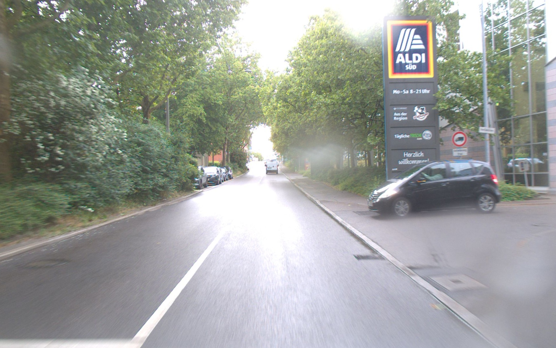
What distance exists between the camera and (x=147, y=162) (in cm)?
1821

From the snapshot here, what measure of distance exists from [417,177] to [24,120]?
10.2 meters

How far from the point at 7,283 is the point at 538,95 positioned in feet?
77.1

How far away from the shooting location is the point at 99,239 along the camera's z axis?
35.6ft

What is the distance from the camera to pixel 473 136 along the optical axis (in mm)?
21736

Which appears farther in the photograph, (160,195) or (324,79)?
(324,79)

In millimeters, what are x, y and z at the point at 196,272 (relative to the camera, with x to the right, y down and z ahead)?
(-1215, 1404, 7376)

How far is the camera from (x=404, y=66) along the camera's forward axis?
21.2 meters

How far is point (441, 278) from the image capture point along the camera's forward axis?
678 cm

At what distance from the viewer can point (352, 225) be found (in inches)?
519

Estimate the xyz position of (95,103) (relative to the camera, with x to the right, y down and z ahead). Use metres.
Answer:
(-4.53, -1.66, 12.24)

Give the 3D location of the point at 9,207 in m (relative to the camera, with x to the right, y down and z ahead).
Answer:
(-5.37, 0.62, 9.87)

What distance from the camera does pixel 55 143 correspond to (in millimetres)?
12139

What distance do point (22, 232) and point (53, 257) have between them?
189 cm

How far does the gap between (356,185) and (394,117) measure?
638 cm

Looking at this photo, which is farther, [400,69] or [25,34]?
[400,69]

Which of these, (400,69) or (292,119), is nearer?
(400,69)

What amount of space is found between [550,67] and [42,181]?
19908 mm

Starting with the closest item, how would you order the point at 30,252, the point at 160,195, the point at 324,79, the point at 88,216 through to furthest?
the point at 30,252
the point at 88,216
the point at 160,195
the point at 324,79

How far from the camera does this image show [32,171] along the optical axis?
13.9 metres

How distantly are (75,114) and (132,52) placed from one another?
25.8ft

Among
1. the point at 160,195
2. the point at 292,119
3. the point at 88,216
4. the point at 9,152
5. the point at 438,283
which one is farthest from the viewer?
the point at 292,119

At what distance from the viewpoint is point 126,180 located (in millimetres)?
15746
